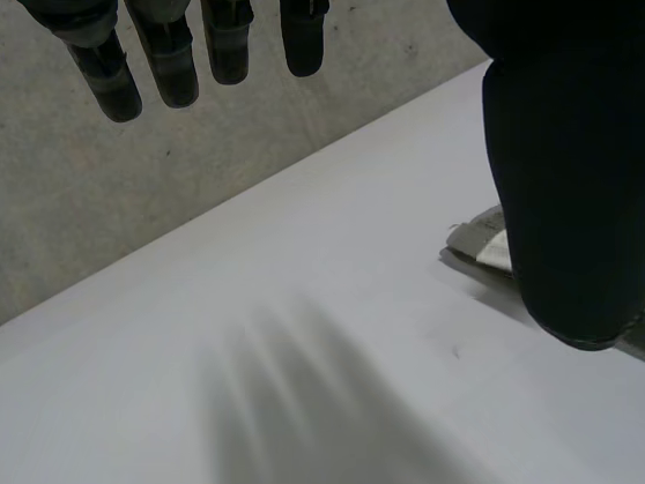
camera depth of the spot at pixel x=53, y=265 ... 62.1 centimetres
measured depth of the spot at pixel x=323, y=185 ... 58.8 centimetres
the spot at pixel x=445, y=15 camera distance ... 75.0 centimetres
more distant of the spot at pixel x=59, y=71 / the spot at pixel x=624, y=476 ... the spot at pixel x=59, y=71
